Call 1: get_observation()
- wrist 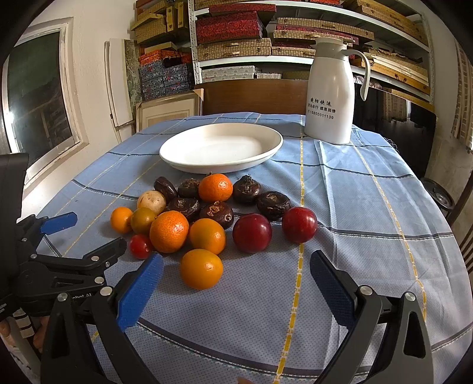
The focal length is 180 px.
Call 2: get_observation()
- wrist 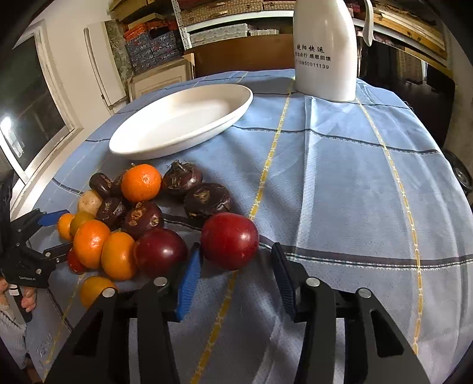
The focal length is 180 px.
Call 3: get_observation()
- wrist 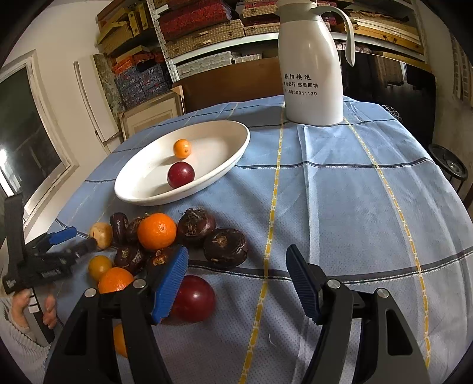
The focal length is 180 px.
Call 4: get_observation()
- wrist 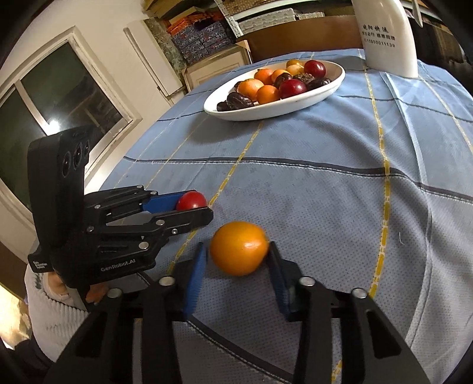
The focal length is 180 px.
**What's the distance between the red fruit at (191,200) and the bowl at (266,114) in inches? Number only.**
5.5

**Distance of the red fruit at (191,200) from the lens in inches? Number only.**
6.3

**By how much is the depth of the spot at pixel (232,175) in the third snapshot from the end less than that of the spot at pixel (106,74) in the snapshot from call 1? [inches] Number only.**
27.6

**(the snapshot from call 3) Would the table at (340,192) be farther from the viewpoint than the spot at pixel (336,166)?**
no

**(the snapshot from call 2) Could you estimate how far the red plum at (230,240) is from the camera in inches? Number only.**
4.1

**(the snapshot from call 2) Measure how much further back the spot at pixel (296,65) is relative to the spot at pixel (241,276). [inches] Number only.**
6.5

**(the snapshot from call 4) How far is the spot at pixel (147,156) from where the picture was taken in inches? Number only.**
14.5

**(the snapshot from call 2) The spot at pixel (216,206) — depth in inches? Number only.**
5.4

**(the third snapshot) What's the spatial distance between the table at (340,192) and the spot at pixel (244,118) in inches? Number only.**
13.6

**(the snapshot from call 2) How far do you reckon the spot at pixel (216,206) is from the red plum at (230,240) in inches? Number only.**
1.6

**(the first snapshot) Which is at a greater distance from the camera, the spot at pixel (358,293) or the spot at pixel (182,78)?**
spot at pixel (182,78)

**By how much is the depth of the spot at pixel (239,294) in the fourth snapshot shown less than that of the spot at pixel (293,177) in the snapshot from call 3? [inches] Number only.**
4.5

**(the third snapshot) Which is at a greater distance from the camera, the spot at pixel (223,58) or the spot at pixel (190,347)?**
spot at pixel (223,58)

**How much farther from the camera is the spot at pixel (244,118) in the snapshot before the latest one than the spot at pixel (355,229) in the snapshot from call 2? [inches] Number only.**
12.7

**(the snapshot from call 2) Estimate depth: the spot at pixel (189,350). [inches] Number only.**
3.5

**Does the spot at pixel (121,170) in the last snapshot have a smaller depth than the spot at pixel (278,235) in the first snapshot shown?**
no

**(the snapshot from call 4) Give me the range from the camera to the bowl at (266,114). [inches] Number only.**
8.1

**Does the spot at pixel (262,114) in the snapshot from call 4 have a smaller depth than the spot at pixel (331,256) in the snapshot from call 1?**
no

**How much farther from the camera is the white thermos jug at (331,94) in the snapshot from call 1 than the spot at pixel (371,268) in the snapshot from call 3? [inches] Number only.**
8.9

